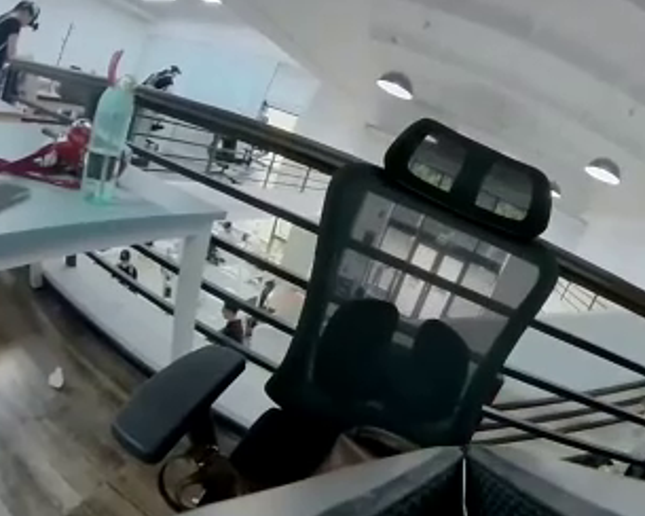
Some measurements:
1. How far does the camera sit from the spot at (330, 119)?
510 cm
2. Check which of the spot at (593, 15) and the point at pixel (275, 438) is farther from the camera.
The spot at (593, 15)
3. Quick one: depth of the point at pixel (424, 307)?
61 cm
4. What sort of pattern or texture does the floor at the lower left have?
It has a brownish wood-grain look.
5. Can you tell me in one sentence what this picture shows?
A tilted view of a dark mesh-backed office chair beside a white table and a railing, overlooking a bright indoor space with people on a lower level.
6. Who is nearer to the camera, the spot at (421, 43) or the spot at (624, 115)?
The spot at (624, 115)
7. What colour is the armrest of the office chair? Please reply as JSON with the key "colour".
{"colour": "black"}
